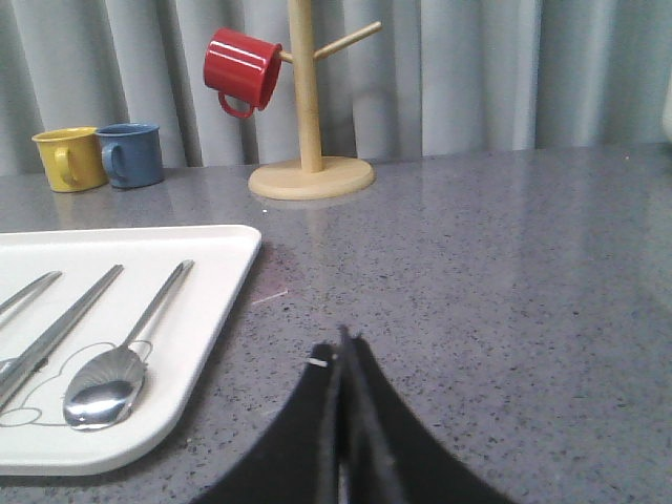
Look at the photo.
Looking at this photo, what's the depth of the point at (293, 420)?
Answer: The camera is separated from the point at (293, 420) by 81 mm.
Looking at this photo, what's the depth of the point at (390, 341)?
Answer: The camera is separated from the point at (390, 341) by 297 mm.
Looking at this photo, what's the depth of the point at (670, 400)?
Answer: The camera is separated from the point at (670, 400) by 238 mm.
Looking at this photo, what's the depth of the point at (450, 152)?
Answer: The camera is separated from the point at (450, 152) by 692 mm.
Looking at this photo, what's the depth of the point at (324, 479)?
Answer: The camera is separated from the point at (324, 479) by 66 mm.
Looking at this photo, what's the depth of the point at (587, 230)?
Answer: The camera is separated from the point at (587, 230) by 426 mm.
